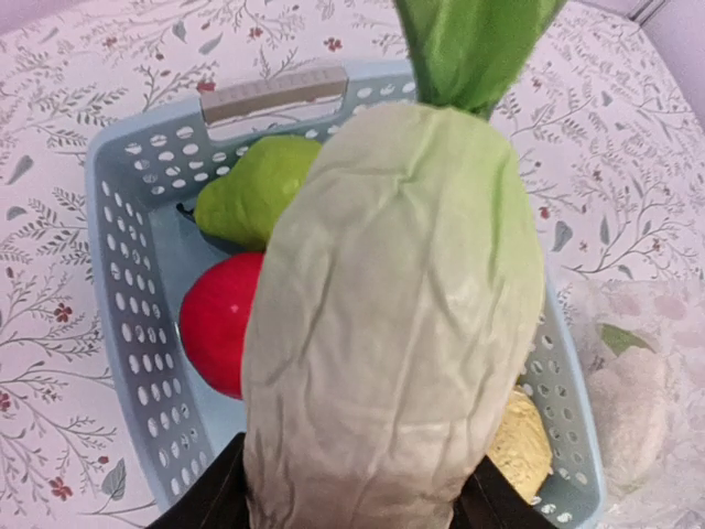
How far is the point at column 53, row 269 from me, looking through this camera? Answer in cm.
About 21.1cm.
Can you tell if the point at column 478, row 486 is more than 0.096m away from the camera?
No.
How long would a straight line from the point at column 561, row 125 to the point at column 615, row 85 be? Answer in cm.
About 16.6cm.
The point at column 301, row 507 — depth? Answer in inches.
About 2.4in.
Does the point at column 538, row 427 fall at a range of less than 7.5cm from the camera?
No.
